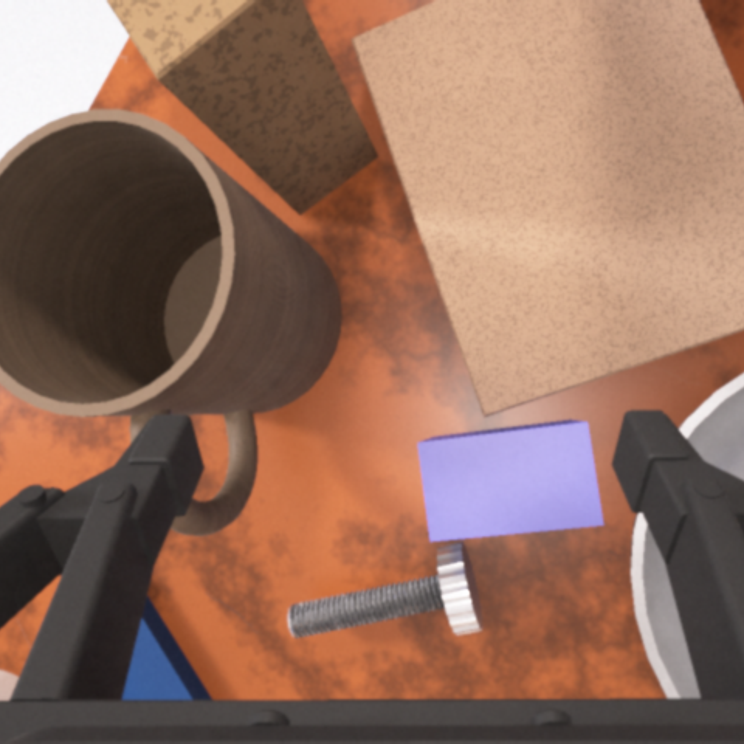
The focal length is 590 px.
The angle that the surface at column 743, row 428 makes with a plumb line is 48°.
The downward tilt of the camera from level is 77°.
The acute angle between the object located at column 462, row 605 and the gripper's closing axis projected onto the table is 13°.
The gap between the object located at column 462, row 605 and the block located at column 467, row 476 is 7 millimeters.
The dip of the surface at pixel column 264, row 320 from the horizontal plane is 90°.
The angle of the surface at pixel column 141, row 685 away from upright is 90°.
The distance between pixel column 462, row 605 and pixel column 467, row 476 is 45 millimeters.
